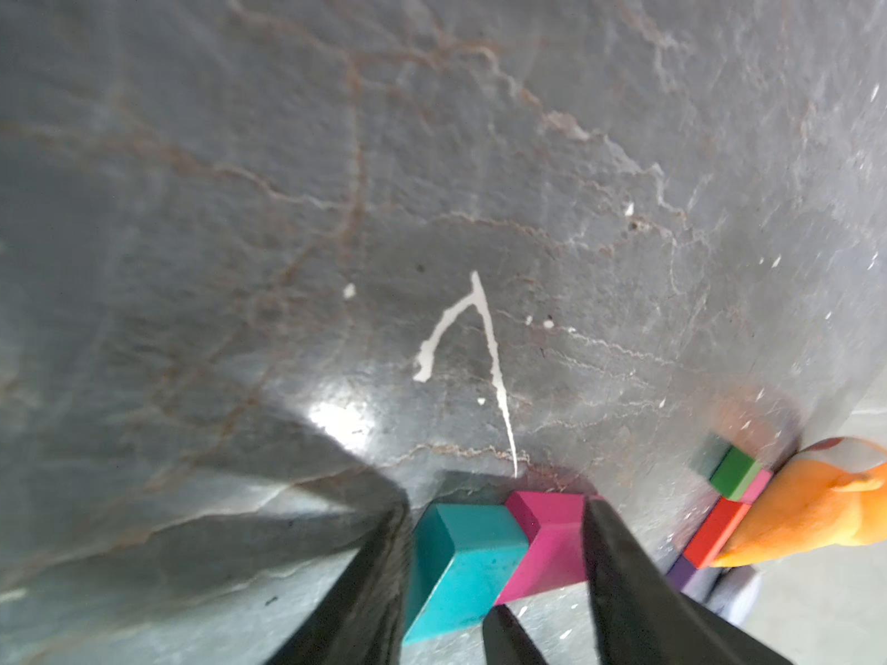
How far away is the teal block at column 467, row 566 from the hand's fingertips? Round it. 1 centimeter
